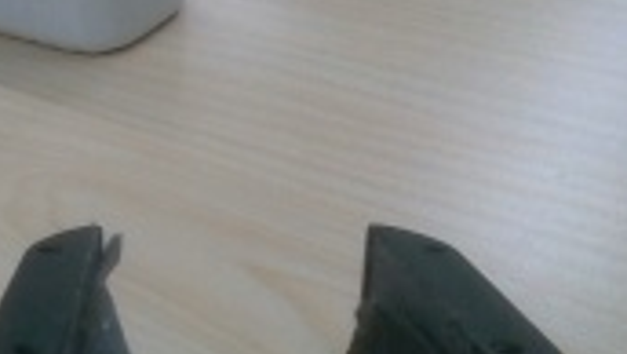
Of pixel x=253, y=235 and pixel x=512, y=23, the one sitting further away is pixel x=512, y=23.
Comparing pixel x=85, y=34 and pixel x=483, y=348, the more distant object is pixel x=85, y=34.
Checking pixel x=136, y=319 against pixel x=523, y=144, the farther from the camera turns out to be pixel x=523, y=144.
